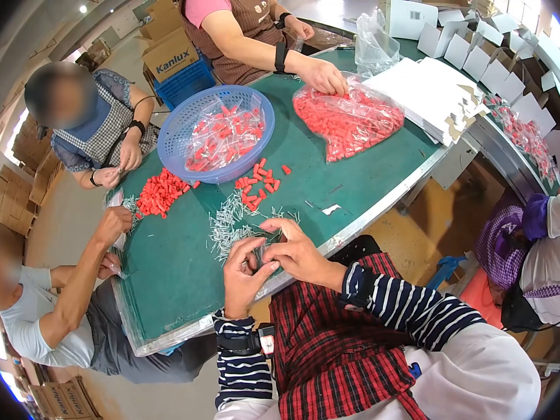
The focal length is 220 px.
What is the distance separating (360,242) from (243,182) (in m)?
0.355

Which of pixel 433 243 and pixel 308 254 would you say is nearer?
pixel 308 254

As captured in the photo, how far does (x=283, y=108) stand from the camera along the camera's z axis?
0.558m

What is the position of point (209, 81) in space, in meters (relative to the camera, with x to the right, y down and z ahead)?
(-0.714, -1.277, 1.782)

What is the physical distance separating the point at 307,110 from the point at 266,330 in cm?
49.7

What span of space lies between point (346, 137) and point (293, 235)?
9.98 inches

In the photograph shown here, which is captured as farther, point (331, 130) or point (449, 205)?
point (449, 205)

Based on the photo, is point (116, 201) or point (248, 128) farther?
point (116, 201)

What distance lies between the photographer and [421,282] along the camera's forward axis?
915mm

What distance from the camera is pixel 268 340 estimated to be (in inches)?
13.16

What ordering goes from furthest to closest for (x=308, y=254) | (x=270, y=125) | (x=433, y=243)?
(x=433, y=243) → (x=270, y=125) → (x=308, y=254)

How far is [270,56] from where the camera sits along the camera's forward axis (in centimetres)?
44.8

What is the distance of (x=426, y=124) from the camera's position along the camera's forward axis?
0.405 meters

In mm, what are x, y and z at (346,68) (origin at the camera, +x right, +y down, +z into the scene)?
(230, -487, 600)

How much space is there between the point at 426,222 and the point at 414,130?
0.825m

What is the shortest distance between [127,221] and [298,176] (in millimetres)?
451

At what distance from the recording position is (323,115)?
481 mm

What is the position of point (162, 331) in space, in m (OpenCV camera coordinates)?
(-0.275, 0.286, 0.388)

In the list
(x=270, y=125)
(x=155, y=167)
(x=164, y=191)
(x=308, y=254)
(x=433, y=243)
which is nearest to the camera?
(x=308, y=254)

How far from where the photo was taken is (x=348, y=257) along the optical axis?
1.903ft

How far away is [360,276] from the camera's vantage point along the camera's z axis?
1.042 ft

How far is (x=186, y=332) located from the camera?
1.238 feet

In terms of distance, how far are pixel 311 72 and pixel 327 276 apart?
454mm
